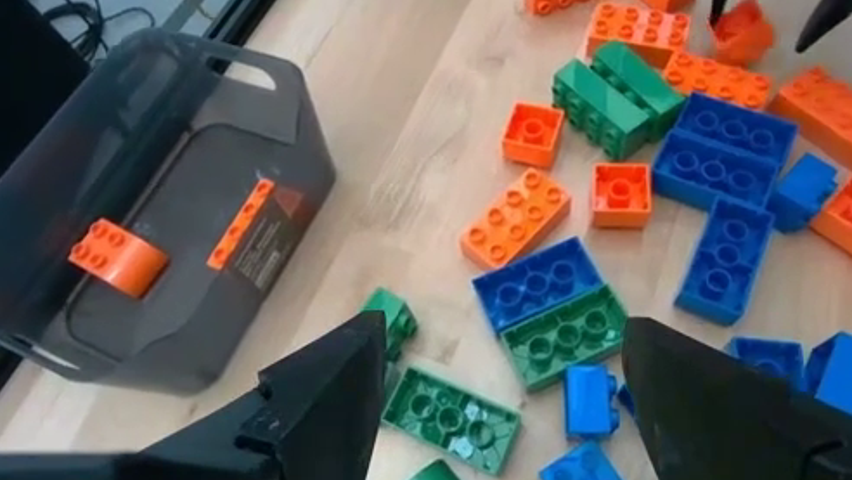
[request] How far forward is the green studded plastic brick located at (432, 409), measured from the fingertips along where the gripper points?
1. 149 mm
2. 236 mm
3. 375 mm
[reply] 1.
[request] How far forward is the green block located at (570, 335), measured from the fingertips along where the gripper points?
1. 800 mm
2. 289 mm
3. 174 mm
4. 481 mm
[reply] 3.
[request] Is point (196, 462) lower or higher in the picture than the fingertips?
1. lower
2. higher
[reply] 1.
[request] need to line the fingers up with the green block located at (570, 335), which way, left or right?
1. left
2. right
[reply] 2.
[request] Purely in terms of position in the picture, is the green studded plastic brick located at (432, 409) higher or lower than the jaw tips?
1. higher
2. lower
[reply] 2.
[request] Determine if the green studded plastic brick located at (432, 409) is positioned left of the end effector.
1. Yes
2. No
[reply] 1.
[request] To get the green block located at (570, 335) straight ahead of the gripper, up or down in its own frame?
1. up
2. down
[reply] 2.
